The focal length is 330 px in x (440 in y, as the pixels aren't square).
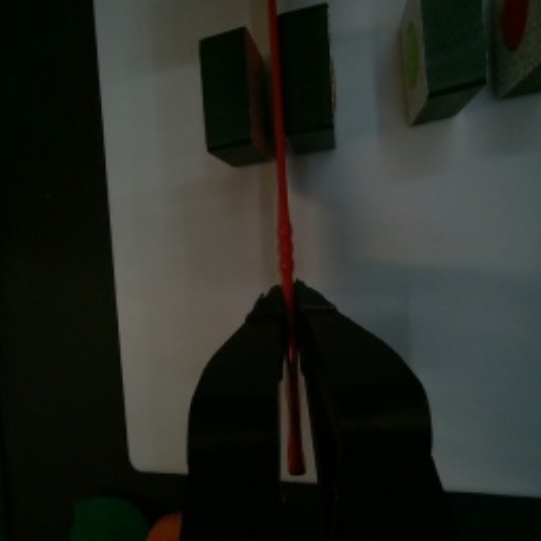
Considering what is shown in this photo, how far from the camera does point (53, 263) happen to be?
0.20m

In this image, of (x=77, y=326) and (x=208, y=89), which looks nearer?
(x=208, y=89)

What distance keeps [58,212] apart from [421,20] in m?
0.20

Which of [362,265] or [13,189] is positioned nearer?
[362,265]

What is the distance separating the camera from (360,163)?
0.16 m

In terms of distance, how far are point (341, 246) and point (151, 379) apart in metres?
0.12

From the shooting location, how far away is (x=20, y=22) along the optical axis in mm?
190

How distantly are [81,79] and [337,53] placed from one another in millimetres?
142

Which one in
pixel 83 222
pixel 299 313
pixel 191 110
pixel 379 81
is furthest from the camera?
pixel 83 222

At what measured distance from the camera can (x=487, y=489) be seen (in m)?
0.16

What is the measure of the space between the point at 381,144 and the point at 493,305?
7.6 centimetres

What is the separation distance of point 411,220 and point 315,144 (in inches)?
2.08

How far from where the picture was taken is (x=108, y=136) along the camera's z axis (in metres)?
0.18

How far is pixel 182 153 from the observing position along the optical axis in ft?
0.58

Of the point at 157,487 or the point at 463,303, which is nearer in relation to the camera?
the point at 463,303

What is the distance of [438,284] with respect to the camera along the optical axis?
15.6cm

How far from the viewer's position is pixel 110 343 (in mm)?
198

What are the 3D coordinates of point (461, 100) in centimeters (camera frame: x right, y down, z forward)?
(7.2, -4.8, 12.4)

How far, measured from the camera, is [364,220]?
0.525ft

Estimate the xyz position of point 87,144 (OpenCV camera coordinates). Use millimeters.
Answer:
(-106, -54, 188)

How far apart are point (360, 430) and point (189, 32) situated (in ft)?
0.54

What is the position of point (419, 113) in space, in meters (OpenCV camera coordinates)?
(0.059, -0.047, 0.132)

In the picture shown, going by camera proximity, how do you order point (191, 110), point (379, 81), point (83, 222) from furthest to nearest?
point (83, 222) > point (191, 110) > point (379, 81)
